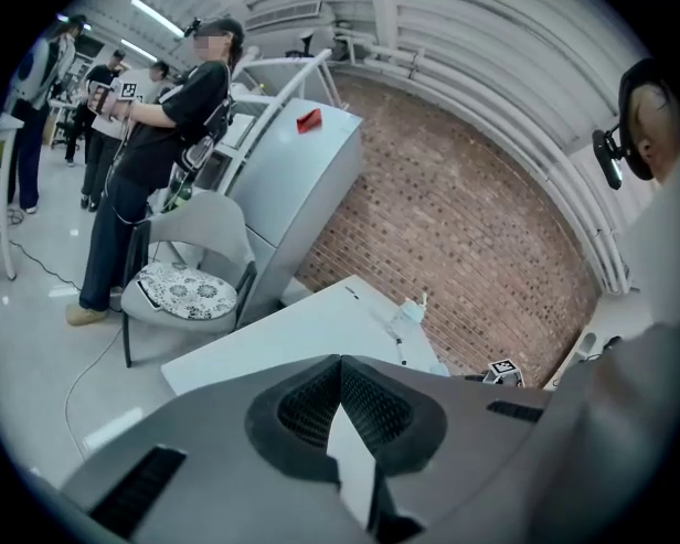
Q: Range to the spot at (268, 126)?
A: Approx. 81.1 cm
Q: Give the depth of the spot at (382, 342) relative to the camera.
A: Approx. 51.3 cm
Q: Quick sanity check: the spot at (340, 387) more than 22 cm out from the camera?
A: No
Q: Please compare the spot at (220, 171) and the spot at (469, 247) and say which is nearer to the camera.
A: The spot at (469, 247)
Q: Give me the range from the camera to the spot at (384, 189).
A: Approx. 129.3 cm
